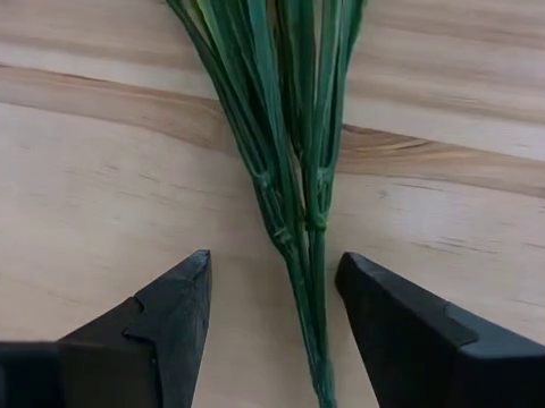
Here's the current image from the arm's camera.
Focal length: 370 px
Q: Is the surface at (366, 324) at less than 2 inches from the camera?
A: no
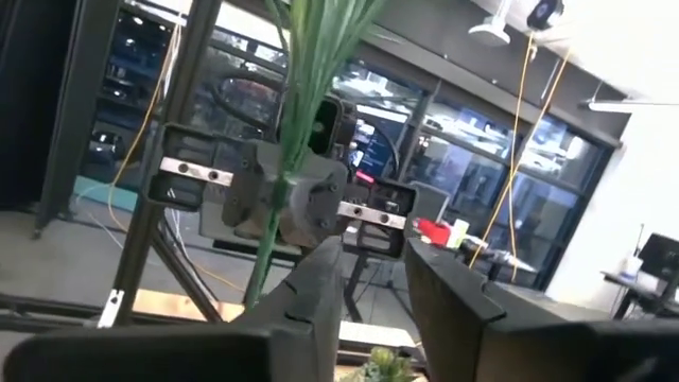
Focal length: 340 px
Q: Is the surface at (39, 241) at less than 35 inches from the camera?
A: no
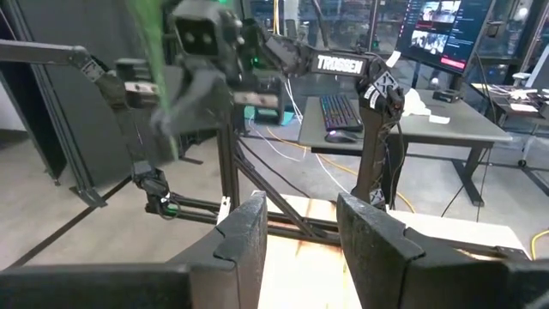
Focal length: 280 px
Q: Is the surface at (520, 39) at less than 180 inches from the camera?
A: yes
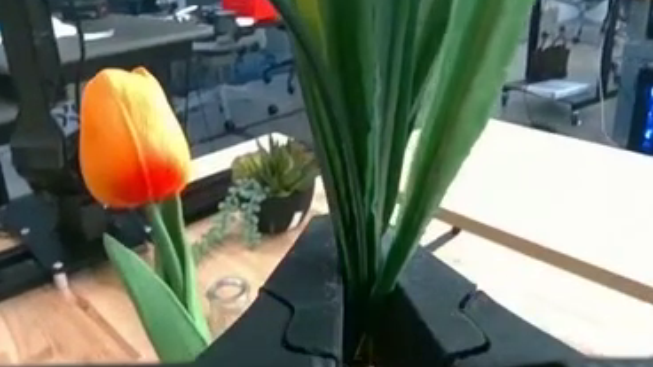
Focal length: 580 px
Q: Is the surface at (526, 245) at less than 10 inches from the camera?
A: no
